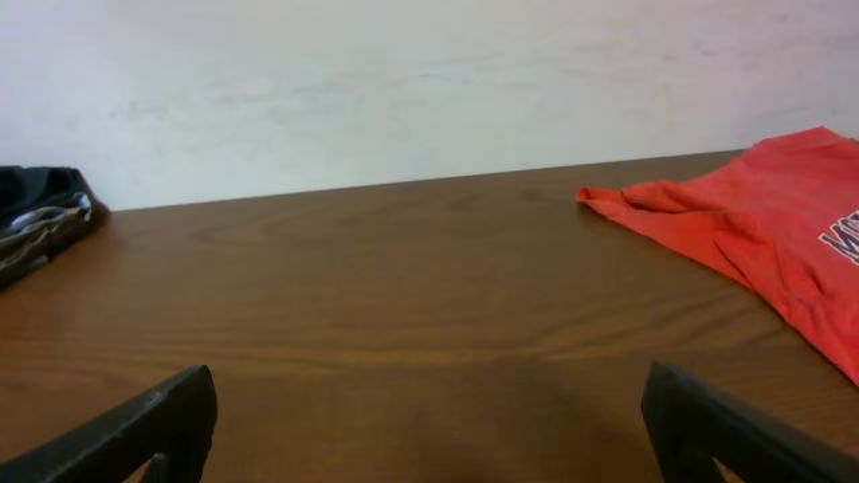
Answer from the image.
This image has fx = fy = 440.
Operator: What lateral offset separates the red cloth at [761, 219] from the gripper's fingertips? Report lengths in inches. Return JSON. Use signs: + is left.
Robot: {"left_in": -12}
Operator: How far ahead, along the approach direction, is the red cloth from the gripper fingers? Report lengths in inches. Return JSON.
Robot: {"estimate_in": 12}
